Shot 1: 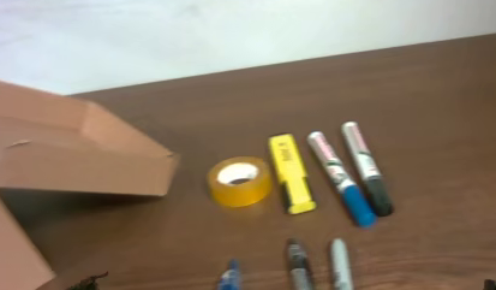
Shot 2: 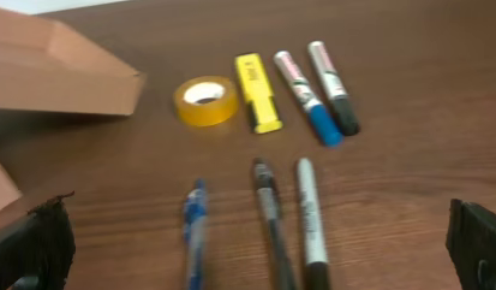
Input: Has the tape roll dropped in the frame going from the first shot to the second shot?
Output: no
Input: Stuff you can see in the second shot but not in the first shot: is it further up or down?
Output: down
